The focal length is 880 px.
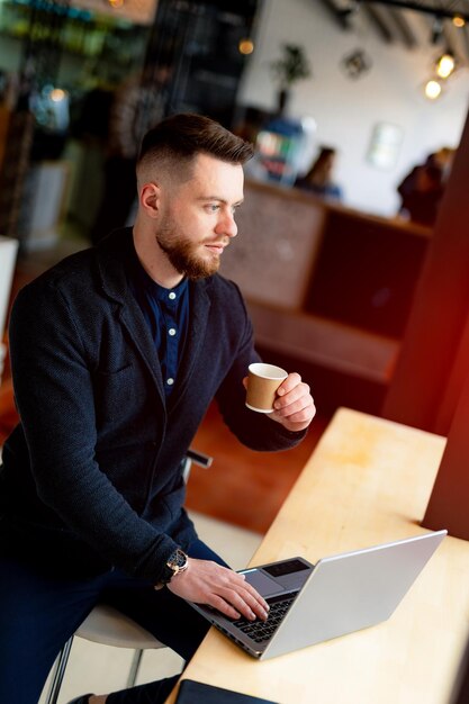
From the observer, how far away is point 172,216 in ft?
5.18

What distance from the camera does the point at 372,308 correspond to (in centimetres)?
569

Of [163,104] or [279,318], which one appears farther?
[163,104]

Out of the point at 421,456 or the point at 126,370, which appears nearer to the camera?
the point at 126,370

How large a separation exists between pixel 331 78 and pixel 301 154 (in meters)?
1.24

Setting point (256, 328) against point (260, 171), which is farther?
point (260, 171)

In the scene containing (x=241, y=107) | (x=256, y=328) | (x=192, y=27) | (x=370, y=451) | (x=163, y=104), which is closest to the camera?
(x=370, y=451)

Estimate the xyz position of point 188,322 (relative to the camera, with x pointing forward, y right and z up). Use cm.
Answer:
(171, -9, 6)

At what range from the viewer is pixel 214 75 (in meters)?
10.3

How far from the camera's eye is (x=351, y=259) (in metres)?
5.59

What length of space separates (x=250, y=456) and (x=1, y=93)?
12.8 ft

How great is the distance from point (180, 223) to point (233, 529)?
82.2 inches

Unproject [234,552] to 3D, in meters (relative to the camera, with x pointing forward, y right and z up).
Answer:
(3.22, 0.00, -0.73)

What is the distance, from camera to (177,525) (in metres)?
1.83

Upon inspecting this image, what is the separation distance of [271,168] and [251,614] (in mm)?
7852

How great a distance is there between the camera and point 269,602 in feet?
4.50

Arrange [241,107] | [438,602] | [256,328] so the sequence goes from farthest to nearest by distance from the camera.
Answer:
[241,107], [256,328], [438,602]

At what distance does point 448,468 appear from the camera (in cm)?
176

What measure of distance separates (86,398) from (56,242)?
21.7ft

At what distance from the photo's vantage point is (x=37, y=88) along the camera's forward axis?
693cm

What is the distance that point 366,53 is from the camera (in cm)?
1261

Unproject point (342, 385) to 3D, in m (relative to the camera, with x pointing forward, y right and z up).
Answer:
(5.59, 0.68, -0.21)

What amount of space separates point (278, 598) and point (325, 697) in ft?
0.79
